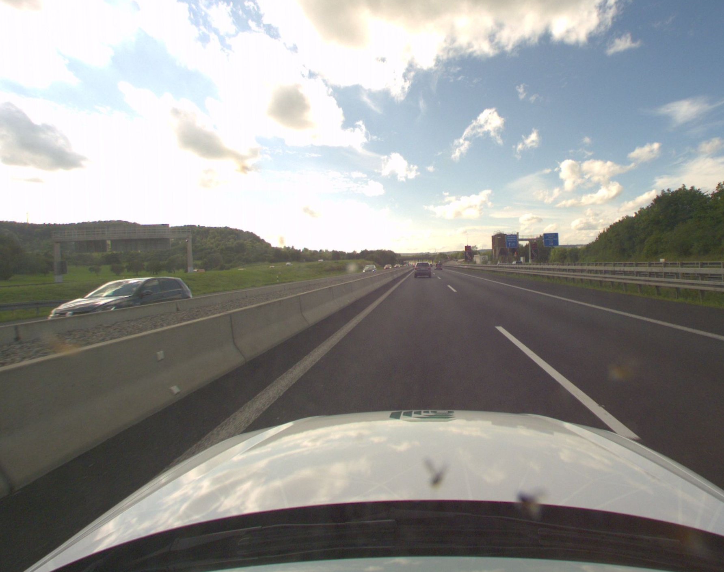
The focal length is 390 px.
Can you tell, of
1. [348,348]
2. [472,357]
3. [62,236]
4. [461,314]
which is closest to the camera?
[472,357]

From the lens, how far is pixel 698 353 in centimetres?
566

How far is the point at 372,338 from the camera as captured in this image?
8251mm

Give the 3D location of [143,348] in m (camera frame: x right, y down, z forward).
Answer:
(-2.34, 0.66, 4.78)

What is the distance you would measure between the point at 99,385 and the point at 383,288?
21648 mm

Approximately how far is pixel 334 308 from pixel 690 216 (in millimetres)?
65671

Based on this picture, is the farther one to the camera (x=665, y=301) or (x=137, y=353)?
(x=665, y=301)

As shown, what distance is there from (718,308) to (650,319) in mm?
3601

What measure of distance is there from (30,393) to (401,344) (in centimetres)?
524

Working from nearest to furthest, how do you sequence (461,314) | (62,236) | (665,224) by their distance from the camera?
1. (461,314)
2. (665,224)
3. (62,236)

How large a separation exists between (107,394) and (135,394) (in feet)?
1.20

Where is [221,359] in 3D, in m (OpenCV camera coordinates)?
(-1.96, 1.02, 6.08)

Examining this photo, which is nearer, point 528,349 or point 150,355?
point 150,355

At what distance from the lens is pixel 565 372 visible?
521 centimetres

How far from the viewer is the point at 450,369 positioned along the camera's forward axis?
5655 mm

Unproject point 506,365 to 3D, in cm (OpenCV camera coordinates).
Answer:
(217, 117, 568)

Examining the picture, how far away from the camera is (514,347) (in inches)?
267

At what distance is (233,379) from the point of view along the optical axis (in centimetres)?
579

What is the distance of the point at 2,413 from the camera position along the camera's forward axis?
3.29 metres

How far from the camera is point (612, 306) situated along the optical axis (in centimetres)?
1188

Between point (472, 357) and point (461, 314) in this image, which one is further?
point (461, 314)

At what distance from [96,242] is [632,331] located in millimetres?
76292

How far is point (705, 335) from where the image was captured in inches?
269
